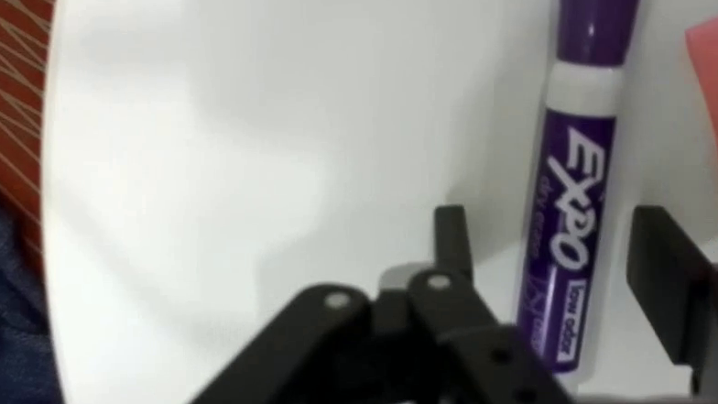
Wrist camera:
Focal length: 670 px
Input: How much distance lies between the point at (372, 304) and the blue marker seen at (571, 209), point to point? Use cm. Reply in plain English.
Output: That's roughly 5.7 cm.
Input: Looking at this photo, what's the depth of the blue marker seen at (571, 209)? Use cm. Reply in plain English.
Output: That's 15.3 cm.
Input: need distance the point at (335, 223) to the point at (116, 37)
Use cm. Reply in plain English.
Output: I get 6.6 cm.
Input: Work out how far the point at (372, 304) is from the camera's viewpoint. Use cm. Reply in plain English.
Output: Roughly 12.5 cm.
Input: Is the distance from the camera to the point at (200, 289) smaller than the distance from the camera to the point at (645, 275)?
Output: nope
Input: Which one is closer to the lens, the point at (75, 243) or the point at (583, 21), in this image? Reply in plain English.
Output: It's the point at (583, 21).
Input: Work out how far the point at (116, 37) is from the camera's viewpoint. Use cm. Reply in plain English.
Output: It's roughly 15.2 cm from the lens.
